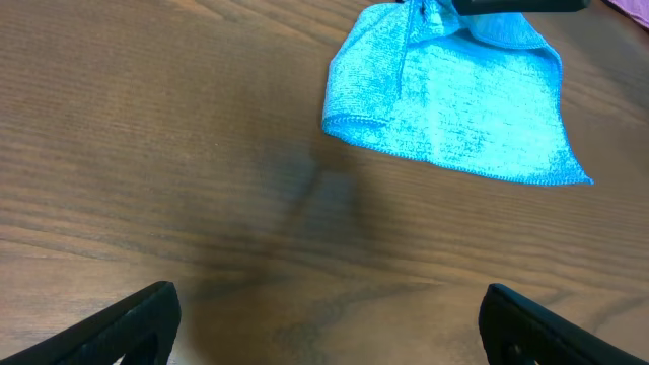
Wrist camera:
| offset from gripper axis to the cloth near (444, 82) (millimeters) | 103 right and 25 up |
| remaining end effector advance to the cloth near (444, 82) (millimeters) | 224 |
